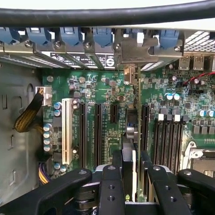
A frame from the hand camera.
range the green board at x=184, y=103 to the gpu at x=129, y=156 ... 13.6 cm.
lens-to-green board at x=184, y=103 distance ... 22.9 cm.
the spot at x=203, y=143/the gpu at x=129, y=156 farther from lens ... The spot at x=203, y=143.
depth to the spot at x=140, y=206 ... 7.8 cm.
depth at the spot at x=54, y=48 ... 12.2 cm.
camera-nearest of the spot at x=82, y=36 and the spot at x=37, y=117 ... The spot at x=82, y=36.
